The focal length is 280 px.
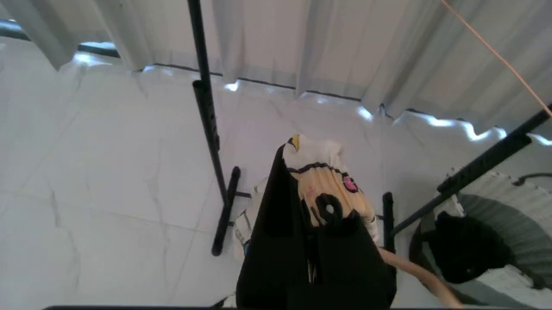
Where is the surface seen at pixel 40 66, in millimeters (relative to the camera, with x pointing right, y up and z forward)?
(-1309, 506, 1543)

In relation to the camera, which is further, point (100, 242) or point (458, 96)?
point (458, 96)

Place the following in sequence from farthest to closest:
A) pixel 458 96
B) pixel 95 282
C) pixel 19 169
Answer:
pixel 458 96 > pixel 19 169 > pixel 95 282

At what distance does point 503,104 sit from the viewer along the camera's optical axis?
137.8 centimetres

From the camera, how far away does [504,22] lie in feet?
3.546

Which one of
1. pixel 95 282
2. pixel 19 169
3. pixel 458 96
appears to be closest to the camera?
pixel 95 282

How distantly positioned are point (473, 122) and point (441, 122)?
0.538 ft

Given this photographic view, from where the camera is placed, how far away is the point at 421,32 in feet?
3.870

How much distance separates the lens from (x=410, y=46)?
4.090ft

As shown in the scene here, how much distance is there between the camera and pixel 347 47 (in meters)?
1.371

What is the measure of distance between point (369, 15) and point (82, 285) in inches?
62.38

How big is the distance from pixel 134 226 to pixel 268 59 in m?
1.048

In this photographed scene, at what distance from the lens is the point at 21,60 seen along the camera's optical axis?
1550 mm

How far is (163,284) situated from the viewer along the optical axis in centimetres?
105.3

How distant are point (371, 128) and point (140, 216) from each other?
1230 mm

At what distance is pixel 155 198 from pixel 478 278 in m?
1.220

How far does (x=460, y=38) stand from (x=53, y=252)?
186.9cm

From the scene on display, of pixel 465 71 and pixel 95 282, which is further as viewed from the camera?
pixel 465 71

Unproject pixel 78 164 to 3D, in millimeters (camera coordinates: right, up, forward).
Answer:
(-911, -34, 1280)

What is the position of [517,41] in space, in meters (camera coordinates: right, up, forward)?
(0.987, 0.470, 1.128)

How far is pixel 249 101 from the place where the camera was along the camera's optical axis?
1570 millimetres

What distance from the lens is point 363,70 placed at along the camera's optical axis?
146.1 centimetres

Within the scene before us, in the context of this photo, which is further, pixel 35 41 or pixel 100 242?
pixel 35 41
